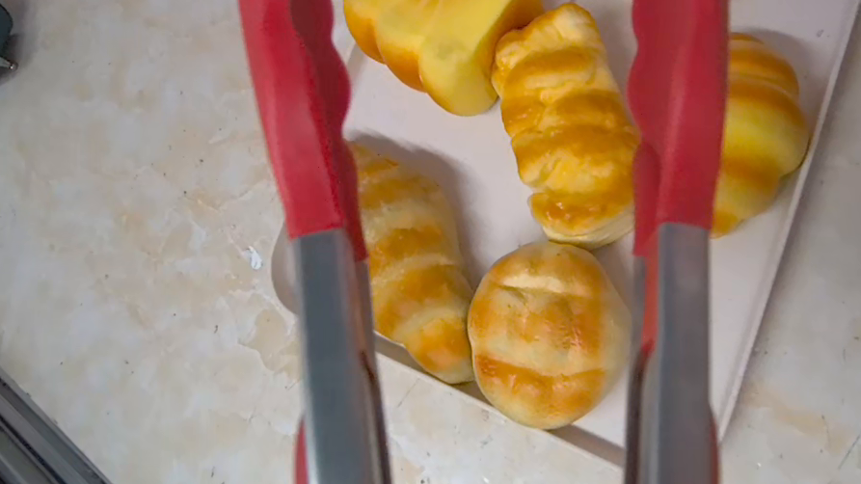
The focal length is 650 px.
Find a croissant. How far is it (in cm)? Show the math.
Pixel: (568, 121)
Opposite edges: (534, 20), (607, 242)
Span in pixels = √((607 − 534)² + (242 − 20)²) = 234 px
True span ≈ 11.3 cm
Distance = focal length × true span ÷ span in pixels = 650 × 11.3 ÷ 234 = 31.4 cm
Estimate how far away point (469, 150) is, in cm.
37.3
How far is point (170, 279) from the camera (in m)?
0.42
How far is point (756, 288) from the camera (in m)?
0.31
